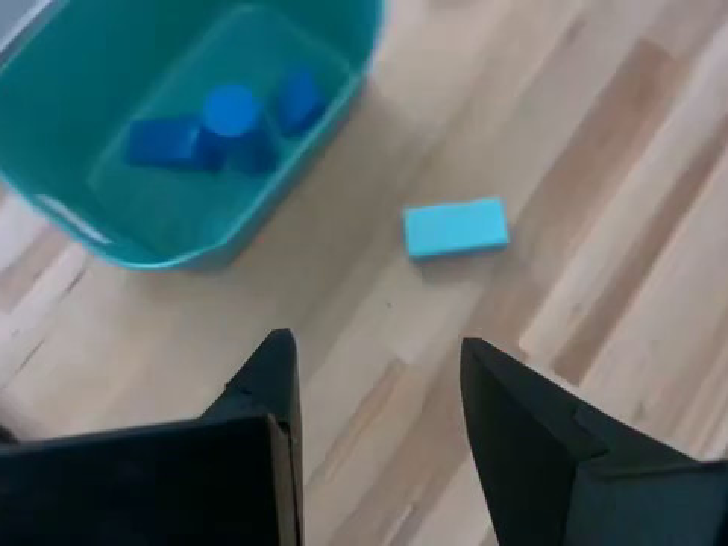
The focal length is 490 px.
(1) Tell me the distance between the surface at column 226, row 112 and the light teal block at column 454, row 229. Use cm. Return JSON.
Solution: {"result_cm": 14.5}
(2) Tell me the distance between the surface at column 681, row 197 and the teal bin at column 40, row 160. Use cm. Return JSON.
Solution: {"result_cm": 39.2}
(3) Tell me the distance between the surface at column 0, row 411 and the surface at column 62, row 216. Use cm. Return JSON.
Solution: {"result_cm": 14.1}
